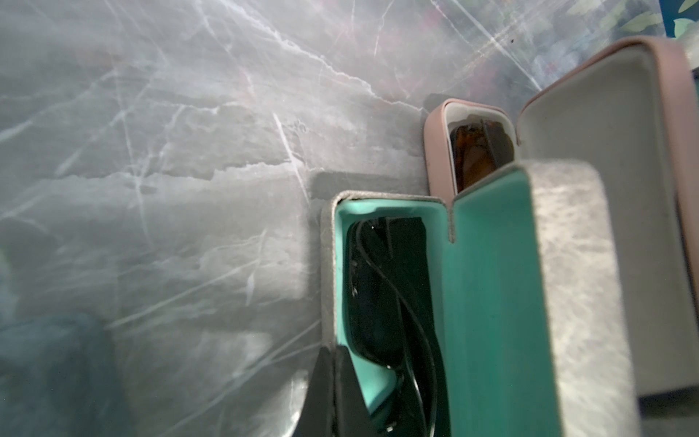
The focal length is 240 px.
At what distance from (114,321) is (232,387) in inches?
1.76

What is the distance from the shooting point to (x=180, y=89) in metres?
0.09

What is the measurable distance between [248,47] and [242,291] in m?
0.10

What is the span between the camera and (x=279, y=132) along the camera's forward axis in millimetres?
108

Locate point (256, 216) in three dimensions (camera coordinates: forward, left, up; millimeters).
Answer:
(101, 35, 1)

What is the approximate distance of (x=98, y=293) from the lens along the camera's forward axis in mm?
78

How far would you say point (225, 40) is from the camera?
0.338ft

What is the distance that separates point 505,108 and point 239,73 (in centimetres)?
18.4

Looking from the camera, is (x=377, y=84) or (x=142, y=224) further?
(x=377, y=84)

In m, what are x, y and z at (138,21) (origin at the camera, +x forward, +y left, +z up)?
(0.091, 0.076, 0.069)

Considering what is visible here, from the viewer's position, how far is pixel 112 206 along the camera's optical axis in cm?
8.2

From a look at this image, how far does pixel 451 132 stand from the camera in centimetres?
13.9

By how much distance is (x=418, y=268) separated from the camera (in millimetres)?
112

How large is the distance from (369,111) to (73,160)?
11.9 centimetres

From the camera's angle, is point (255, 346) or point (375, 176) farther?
point (375, 176)

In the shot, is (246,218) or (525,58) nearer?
(246,218)

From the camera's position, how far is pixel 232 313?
0.306 feet

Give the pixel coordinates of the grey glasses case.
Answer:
(492, 283)
